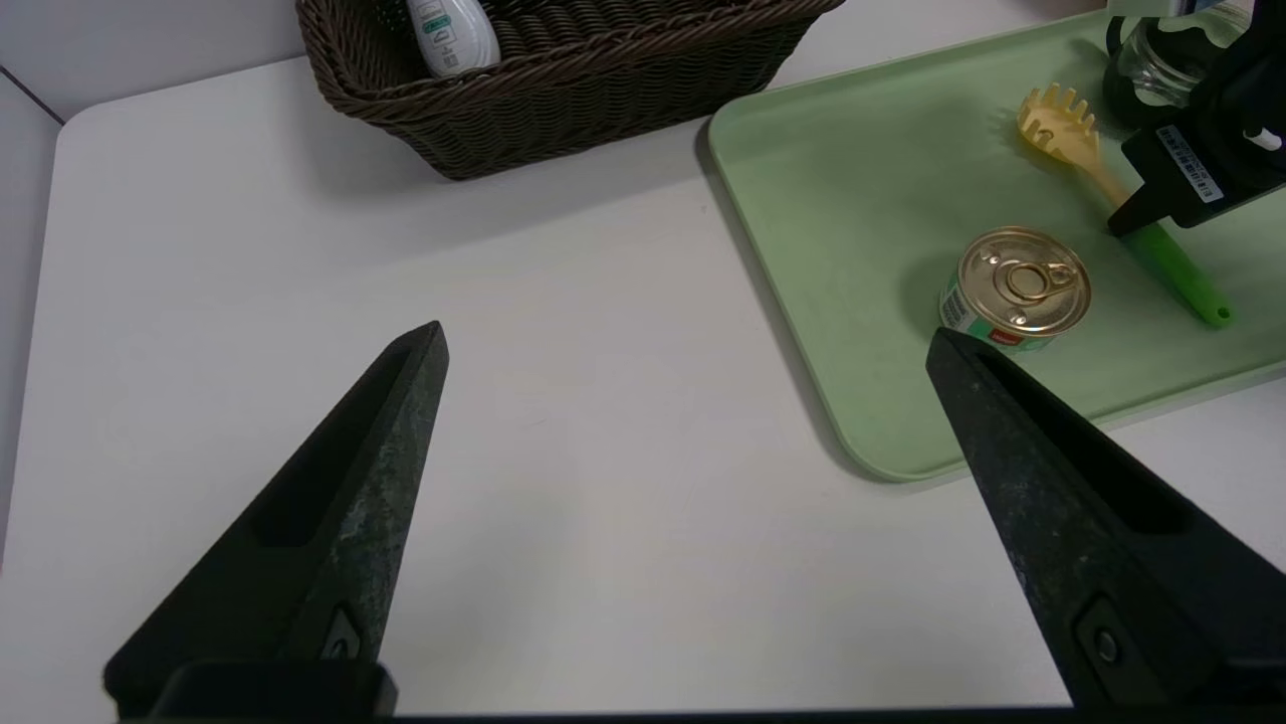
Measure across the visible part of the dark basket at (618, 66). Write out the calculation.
True size ≈ 26.4 cm
Edges: (320, 89), (759, 89)
Size in the image = 759 − 320 = 439 px
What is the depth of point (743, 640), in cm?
29.7
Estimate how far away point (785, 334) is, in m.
0.366
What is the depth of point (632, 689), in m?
0.290
